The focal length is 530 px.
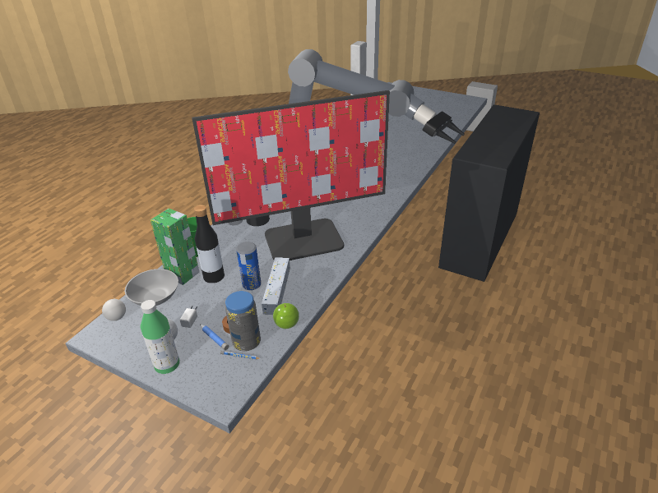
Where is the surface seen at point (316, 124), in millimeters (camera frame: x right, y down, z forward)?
(-34, -325, 1411)

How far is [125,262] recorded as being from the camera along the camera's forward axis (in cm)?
275.3

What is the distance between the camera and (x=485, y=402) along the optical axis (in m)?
2.016

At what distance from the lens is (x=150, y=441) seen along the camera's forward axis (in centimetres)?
191.8

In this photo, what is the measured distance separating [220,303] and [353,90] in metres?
0.707

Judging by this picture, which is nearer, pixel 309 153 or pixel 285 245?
pixel 309 153

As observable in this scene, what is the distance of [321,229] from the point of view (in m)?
1.658

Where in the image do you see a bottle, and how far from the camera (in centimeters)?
(159, 338), 116.5 centimeters

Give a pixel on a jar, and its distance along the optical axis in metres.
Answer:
[243,320], 1.212 metres

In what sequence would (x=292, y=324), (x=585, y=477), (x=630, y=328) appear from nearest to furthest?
(x=292, y=324), (x=585, y=477), (x=630, y=328)

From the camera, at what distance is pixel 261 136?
138.7 cm

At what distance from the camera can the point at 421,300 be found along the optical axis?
2.471 metres

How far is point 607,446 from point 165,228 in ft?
5.441

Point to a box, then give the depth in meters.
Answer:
(175, 244), 1.401 meters

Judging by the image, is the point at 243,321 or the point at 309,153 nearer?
the point at 243,321

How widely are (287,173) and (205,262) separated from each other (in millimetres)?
332

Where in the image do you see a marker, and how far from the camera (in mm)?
[215, 337], 1299 mm

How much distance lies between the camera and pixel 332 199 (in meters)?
1.567

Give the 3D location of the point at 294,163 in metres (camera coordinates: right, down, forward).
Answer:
(-0.094, -0.228, 1.462)

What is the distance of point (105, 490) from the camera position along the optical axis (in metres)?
1.775

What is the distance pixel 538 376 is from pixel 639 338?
522 mm
